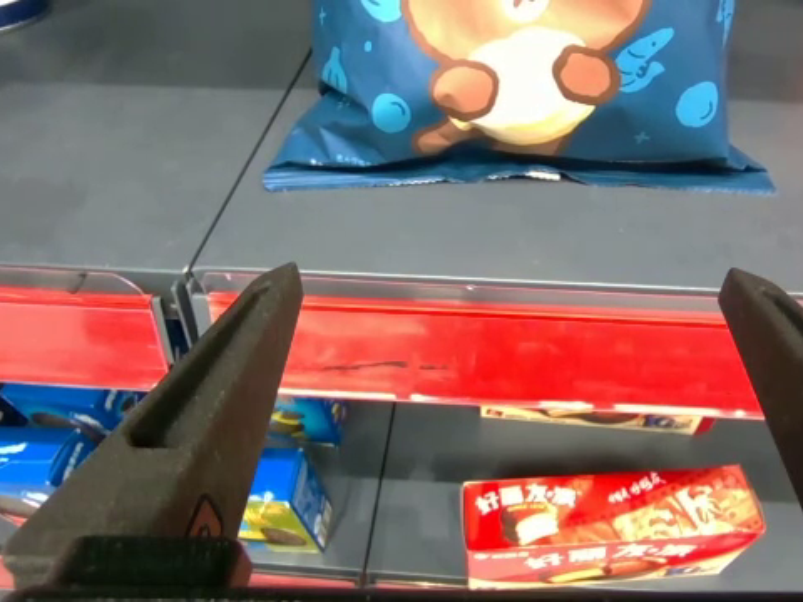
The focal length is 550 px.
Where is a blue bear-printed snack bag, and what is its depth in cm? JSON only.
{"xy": [480, 89], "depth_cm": 20.0}
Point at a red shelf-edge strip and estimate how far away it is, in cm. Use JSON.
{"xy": [30, 335], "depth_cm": 21.1}
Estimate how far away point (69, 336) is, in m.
0.210
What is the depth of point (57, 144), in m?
0.263
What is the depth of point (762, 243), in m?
0.210
